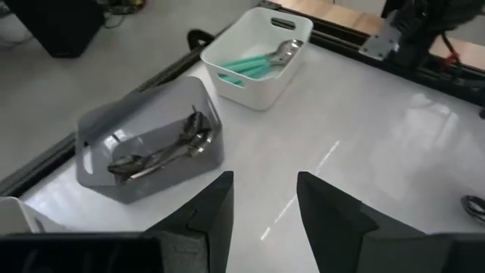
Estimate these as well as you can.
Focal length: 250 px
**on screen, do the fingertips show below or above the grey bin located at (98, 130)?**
In the picture, the fingertips are below the grey bin located at (98, 130).

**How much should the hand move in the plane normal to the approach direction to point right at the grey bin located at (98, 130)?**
Go 261 mm to the left and 73 mm down.

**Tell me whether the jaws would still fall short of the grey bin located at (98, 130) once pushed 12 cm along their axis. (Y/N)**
Y.

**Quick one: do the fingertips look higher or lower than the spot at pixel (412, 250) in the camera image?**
The fingertips are higher in the camera image.

